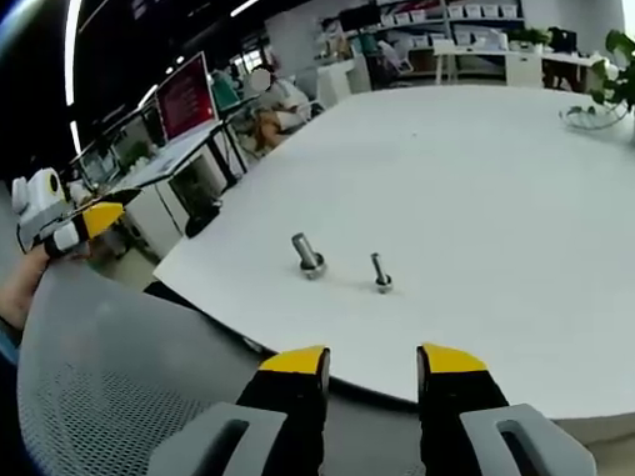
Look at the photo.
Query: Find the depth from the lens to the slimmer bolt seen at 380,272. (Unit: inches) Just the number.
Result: 11.6
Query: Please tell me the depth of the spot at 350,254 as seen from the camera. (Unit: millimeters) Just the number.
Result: 382
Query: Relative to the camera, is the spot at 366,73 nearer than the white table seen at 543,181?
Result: No
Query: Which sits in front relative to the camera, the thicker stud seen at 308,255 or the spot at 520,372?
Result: spot at 520,372
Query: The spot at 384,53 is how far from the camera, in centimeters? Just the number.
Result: 338.6
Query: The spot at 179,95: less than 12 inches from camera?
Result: No
